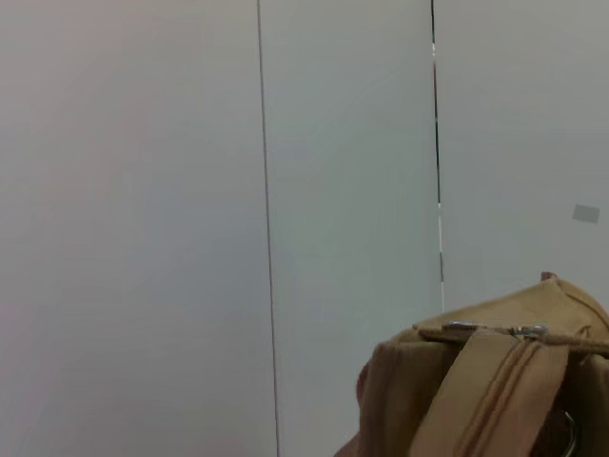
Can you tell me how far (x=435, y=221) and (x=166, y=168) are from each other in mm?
533

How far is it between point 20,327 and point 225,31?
310mm

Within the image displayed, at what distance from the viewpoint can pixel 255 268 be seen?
56.0cm

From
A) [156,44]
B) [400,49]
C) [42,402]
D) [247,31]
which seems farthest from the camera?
[400,49]

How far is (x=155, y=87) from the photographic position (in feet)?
1.534

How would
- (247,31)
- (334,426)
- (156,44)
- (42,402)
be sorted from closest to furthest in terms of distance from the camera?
1. (42,402)
2. (156,44)
3. (247,31)
4. (334,426)

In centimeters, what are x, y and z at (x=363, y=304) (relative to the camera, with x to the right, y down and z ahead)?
(8.2, 9.1, 72.2)

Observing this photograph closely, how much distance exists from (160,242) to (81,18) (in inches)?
6.87

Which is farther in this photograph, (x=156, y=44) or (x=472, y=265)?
(x=472, y=265)

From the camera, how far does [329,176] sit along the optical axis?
66.3 centimetres

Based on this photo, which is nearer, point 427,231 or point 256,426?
point 256,426

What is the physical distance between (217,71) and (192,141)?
2.88 inches

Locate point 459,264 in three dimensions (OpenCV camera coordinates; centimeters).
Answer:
(24.9, 5.1, 89.8)

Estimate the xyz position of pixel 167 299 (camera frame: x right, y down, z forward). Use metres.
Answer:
(-0.107, 0.056, 0.476)

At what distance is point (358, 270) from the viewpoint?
710mm

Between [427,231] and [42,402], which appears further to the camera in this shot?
[427,231]

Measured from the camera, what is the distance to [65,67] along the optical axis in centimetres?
40.8

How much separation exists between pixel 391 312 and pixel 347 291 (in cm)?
11.7

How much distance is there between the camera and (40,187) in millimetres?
393

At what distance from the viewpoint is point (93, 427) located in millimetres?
426

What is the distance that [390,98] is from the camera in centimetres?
78.6

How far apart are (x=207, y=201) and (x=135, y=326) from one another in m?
0.125

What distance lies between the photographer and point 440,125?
0.901 m
